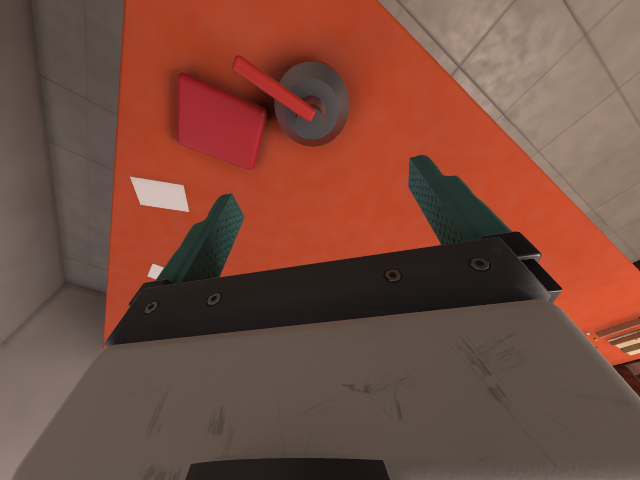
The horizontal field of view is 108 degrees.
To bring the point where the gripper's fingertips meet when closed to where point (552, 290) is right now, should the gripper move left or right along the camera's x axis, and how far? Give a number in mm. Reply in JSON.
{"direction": "right", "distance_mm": 62}

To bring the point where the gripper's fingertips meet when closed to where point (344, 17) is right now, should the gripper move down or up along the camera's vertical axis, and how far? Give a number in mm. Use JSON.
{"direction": "up", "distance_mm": 233}

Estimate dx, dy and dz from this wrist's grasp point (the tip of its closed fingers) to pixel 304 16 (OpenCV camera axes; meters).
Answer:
(-0.018, -0.234, 0.127)

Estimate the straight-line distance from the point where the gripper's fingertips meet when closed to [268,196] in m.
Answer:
0.309

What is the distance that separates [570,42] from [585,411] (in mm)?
1393

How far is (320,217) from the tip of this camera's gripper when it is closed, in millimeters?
321

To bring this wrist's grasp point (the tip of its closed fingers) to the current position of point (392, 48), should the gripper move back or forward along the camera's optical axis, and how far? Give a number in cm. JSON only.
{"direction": "forward", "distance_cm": 14.6}

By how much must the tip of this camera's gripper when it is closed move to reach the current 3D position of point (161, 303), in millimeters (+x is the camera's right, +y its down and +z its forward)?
(-48, 51, -79)

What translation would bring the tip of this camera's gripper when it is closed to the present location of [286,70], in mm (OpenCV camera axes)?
(-44, -195, 162)

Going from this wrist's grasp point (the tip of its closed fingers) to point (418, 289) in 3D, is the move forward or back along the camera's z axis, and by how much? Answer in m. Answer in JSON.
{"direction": "back", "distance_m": 0.094}

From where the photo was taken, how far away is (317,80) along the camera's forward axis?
0.277 metres

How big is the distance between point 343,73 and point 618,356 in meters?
1.442

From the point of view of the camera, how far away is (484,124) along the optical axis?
354mm

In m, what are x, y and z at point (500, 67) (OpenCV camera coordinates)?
(0.690, -0.659, 0.886)

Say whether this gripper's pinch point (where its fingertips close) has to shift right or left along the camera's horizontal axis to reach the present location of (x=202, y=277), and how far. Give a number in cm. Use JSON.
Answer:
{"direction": "left", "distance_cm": 5.5}

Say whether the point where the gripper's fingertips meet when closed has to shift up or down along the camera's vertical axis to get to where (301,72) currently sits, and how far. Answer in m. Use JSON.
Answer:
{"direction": "up", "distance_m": 0.168}

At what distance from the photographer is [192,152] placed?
1.259 ft

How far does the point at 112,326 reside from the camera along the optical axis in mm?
762

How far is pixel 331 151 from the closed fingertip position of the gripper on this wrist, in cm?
26.0

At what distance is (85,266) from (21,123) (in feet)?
3.524
